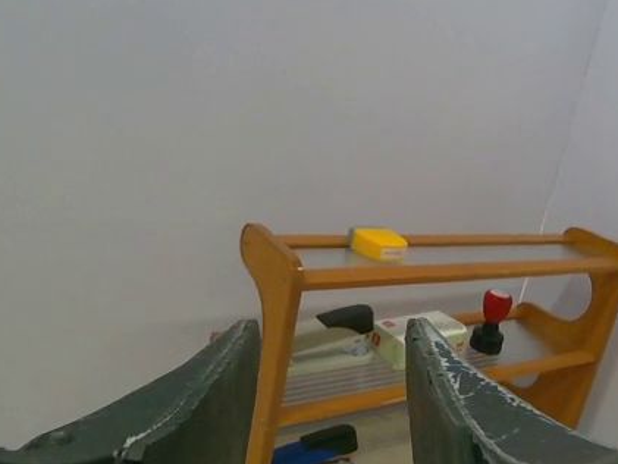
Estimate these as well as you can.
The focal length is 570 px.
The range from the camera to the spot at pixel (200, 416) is 9.1 cm.
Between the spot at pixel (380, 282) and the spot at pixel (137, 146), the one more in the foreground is the spot at pixel (380, 282).
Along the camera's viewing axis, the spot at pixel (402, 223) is 75.8 cm out.
